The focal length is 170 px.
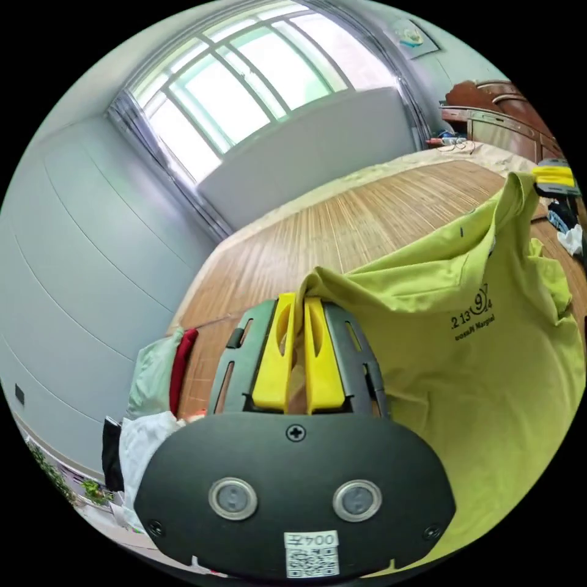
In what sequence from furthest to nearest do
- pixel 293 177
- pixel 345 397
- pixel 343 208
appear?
pixel 293 177
pixel 343 208
pixel 345 397

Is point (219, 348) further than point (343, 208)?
No

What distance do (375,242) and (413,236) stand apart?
0.12 metres

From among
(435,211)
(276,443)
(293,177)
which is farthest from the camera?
(293,177)

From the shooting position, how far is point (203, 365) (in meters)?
0.53

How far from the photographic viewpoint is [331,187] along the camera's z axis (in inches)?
38.58

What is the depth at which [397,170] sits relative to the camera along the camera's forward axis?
29.10 inches

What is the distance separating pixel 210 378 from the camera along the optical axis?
472 millimetres

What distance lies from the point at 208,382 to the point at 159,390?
0.712 ft

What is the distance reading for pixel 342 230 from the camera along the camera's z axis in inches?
24.52

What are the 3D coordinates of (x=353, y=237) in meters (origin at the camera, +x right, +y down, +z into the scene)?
(0.205, -0.215, 0.564)

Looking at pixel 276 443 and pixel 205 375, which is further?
pixel 205 375

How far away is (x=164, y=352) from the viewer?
0.56 meters

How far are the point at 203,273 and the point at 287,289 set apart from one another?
911 millimetres

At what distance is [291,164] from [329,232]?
968mm

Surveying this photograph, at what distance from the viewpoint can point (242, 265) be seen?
88.7 cm

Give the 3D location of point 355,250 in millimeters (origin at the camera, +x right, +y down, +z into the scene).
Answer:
(192, -155, 520)

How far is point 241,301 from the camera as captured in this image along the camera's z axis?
2.200 ft

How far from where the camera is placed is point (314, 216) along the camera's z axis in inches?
32.55

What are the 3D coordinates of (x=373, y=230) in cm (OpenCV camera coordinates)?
(27.0, -23.4, 53.2)

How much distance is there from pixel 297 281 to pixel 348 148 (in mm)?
1192

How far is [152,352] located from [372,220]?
3.552 ft

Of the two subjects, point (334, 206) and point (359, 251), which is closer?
point (359, 251)
